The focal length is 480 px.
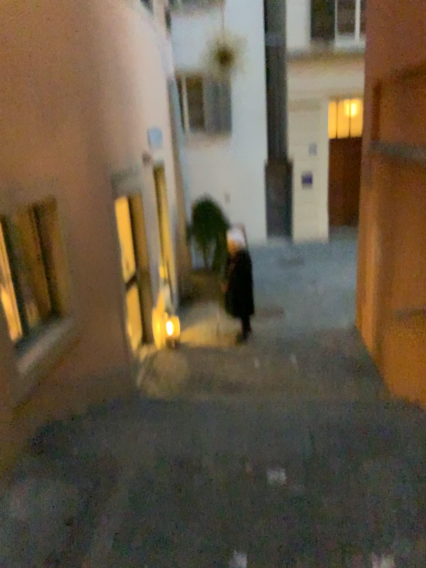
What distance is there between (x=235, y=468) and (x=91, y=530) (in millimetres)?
803

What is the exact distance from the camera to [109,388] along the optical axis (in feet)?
14.7

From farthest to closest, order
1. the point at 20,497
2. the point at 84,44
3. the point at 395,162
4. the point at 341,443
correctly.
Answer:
1. the point at 395,162
2. the point at 84,44
3. the point at 341,443
4. the point at 20,497

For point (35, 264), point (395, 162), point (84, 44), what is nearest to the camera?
point (35, 264)

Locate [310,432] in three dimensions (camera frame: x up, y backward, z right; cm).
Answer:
(-95, -292, 60)

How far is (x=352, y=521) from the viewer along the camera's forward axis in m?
2.19

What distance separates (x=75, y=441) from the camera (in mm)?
2943

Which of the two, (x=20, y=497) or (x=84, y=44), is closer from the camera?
(x=20, y=497)

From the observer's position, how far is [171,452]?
2.79 metres

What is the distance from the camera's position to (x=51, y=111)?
3375mm

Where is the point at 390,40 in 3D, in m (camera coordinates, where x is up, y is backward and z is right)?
(2.10, -4.20, 1.58)

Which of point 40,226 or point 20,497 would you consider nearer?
point 20,497

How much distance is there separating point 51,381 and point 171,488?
1.23m

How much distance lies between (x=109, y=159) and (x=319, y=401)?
3050mm

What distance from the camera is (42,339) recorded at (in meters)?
3.17

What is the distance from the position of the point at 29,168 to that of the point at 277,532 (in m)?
2.51

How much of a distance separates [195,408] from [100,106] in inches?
115

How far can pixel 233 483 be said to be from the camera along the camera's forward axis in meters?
2.49

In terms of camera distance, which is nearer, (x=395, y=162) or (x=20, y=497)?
(x=20, y=497)

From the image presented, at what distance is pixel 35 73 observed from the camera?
3143 mm

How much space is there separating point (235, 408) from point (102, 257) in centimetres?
197

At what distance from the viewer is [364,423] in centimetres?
294

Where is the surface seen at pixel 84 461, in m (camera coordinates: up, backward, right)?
(-1.06, -2.75, -0.74)
